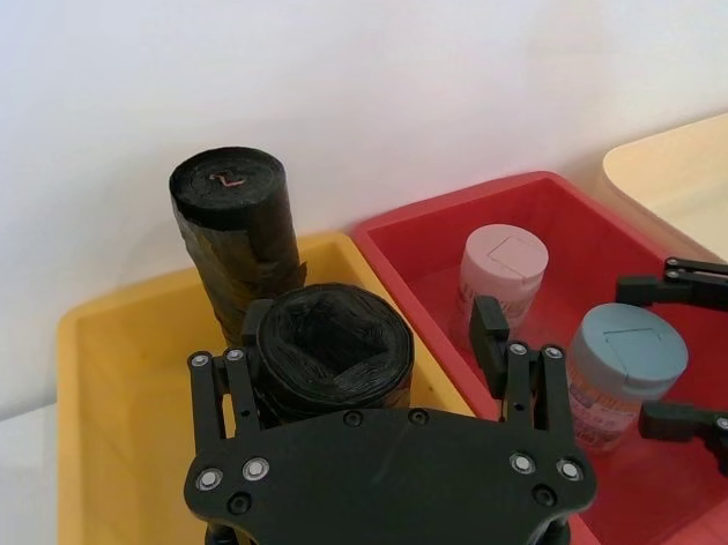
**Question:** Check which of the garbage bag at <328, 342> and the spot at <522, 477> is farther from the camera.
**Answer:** garbage bag at <328, 342>

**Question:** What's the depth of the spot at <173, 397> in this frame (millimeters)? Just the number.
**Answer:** 305

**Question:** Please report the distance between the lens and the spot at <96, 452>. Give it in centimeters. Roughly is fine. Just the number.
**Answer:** 23

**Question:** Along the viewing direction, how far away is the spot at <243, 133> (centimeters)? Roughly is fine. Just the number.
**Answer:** 25

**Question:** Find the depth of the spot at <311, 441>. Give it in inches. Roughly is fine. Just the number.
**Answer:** 4

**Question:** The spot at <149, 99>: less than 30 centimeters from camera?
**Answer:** yes

